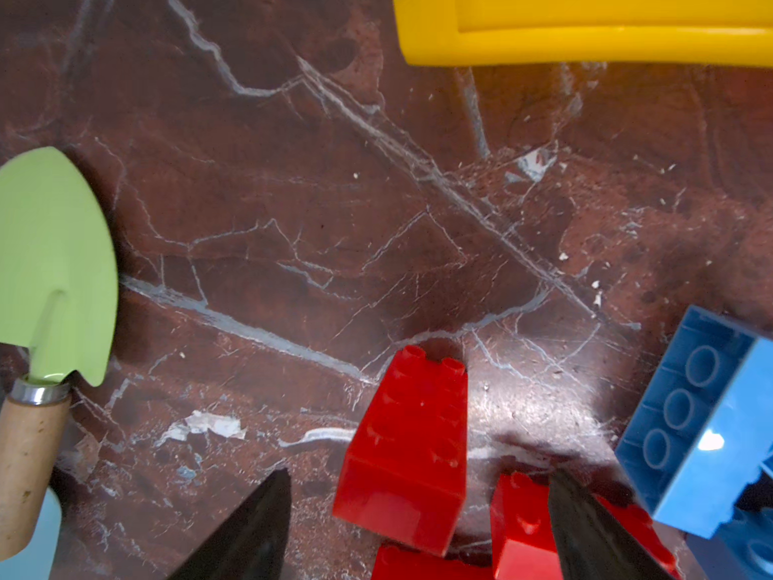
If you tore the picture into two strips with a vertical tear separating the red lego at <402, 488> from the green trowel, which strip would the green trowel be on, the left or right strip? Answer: left
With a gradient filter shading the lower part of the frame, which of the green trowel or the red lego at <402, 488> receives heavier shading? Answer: the red lego
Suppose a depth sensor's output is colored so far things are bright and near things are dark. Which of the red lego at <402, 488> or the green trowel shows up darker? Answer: the red lego
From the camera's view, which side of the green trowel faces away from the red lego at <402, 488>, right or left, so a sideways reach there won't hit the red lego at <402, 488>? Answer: left
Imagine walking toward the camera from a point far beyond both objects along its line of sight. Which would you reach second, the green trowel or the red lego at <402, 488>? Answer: the red lego
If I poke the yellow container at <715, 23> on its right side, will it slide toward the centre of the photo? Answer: yes
